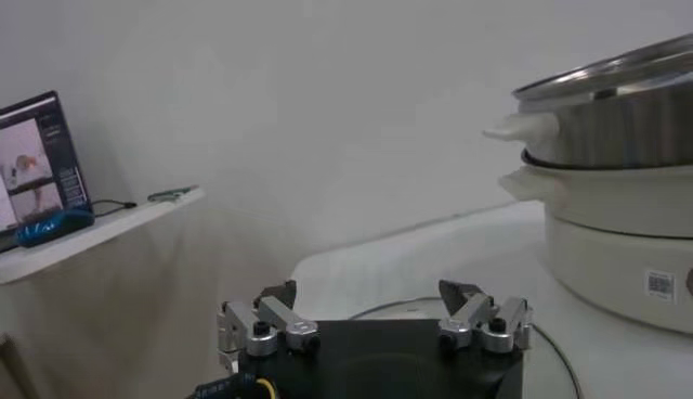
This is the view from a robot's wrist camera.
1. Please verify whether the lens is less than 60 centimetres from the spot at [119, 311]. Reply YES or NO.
NO
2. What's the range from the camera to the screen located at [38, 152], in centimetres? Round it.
69 centimetres
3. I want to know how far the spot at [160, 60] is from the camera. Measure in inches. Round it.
28 inches
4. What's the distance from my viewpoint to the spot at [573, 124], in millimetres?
293 millimetres
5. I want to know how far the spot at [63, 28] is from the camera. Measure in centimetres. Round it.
71 centimetres
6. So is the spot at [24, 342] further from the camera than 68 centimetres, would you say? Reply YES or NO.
YES
